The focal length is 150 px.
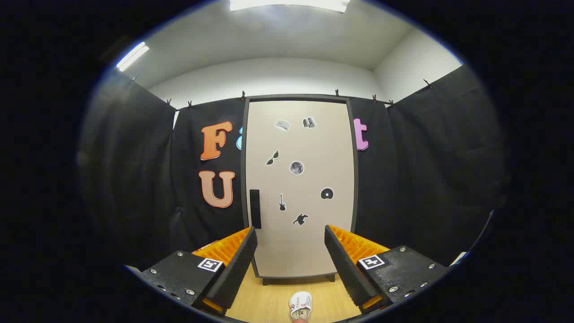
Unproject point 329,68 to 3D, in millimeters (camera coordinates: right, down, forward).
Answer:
(555, -1627, 1594)

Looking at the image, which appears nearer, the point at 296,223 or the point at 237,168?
the point at 296,223

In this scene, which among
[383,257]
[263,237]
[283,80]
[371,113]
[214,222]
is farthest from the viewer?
[283,80]

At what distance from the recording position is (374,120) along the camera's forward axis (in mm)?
1066

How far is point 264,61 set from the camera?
1548 millimetres

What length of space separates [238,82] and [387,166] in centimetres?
194.0

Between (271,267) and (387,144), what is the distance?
1.26 metres

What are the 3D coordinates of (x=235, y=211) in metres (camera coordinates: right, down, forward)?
(-0.382, 0.352, 0.922)

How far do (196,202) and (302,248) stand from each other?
911mm

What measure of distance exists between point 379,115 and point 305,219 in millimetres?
1216

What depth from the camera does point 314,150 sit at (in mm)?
463

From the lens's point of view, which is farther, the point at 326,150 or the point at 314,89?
the point at 314,89

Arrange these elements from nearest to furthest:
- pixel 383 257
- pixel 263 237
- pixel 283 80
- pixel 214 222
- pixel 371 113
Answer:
pixel 383 257
pixel 263 237
pixel 214 222
pixel 371 113
pixel 283 80

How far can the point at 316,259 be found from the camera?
45.2cm

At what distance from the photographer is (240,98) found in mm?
1055

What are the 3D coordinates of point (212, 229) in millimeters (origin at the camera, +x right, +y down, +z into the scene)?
(-593, 542, 915)

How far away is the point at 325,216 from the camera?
0.45 m

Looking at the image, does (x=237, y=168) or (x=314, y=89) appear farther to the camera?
(x=314, y=89)

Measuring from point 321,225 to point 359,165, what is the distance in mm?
769

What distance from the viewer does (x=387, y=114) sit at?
41.97 inches

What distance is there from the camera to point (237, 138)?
0.99m

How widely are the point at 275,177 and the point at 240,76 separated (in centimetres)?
183.0

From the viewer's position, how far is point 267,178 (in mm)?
452
